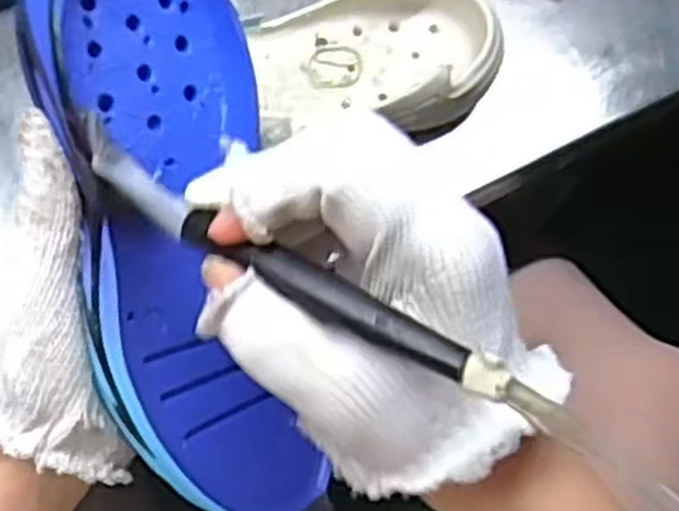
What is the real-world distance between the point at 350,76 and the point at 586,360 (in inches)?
9.61

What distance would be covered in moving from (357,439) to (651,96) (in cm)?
41.2

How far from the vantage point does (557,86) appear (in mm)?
595

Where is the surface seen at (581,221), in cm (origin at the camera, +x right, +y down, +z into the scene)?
(35.1, -4.8, 142.5)

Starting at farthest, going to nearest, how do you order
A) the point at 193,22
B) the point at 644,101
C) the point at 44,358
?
1. the point at 644,101
2. the point at 193,22
3. the point at 44,358

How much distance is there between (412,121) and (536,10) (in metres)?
0.135

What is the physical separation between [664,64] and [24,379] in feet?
1.504

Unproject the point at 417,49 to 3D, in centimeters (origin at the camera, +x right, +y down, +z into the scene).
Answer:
(4.4, -12.1, 56.5)

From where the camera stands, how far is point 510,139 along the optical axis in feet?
1.896

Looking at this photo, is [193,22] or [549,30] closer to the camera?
[193,22]

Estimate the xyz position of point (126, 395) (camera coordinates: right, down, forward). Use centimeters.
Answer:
(-7.5, 4.9, 31.6)

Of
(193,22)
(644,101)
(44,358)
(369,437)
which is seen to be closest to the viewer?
(369,437)

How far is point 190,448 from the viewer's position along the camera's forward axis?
0.339m

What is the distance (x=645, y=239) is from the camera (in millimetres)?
1395

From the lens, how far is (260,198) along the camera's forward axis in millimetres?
262

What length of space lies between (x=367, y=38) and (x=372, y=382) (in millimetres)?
345

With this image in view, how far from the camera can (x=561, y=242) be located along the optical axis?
56.57 inches

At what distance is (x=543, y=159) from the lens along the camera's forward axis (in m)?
0.582

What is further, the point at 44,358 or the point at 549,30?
the point at 549,30

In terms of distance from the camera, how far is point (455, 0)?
1.841 ft

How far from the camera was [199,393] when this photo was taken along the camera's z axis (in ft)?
1.134

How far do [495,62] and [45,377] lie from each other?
35.0cm

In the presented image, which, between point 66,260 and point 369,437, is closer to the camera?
point 369,437
